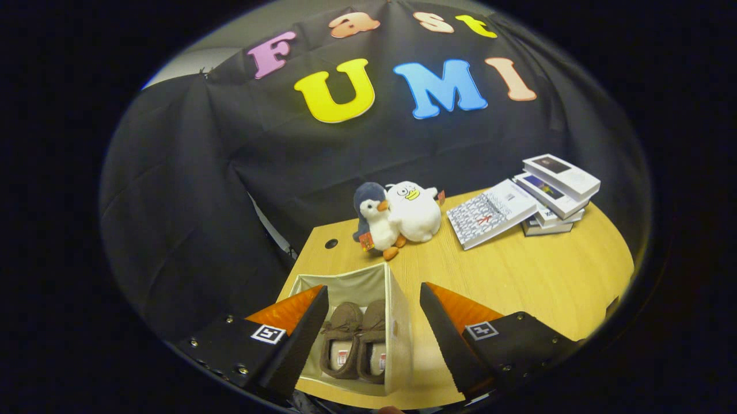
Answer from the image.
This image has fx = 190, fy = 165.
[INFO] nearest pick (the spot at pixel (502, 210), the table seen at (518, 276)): the table seen at (518, 276)
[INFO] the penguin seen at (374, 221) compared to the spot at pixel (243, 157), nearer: the penguin seen at (374, 221)
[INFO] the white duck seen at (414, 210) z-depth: 19.8 inches
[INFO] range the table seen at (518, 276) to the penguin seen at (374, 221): 16.1 inches
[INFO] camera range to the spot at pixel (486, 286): 13.5 inches
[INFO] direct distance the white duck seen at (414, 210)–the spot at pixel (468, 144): 18.6 inches
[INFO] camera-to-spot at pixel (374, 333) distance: 11.7 inches
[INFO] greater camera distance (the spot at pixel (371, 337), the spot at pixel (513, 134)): the spot at pixel (513, 134)
